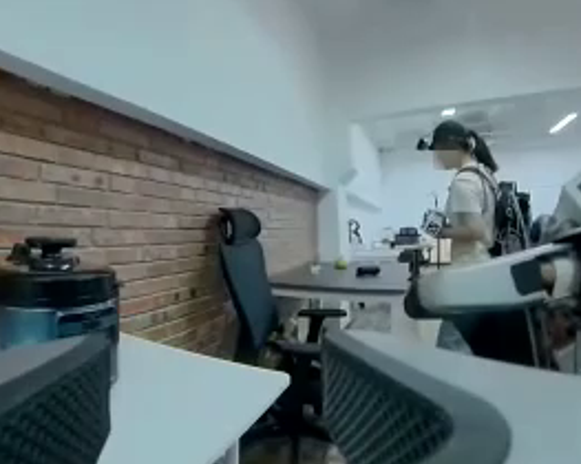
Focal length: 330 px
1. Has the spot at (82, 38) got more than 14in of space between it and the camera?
yes
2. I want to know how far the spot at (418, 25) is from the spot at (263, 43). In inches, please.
73.2in or so.
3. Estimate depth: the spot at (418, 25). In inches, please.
107.4in from the camera.
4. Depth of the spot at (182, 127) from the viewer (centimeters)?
The camera is 109.4cm from the spot at (182, 127).
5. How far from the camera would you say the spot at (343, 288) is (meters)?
Maybe 1.796m.
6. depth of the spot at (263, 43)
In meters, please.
Around 1.760m.
